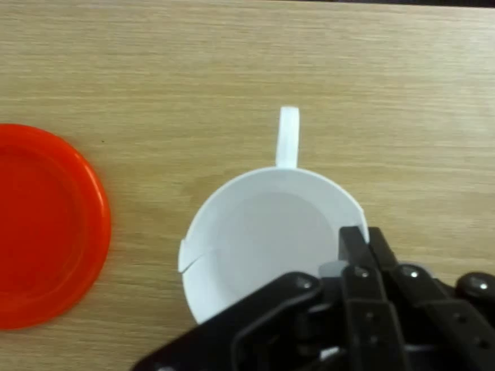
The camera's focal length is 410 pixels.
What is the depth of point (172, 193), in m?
0.286
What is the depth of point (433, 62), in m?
0.287
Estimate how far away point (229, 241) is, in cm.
18.5
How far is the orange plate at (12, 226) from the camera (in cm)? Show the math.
True size ≈ 13.6 cm
Edge pixels: (19, 124), (19, 328)
Size in pixels = 328 - 124 = 204 px
Depth = focal length * true size / size in pixels = 410 * 13.6 / 204 = 27.3 cm
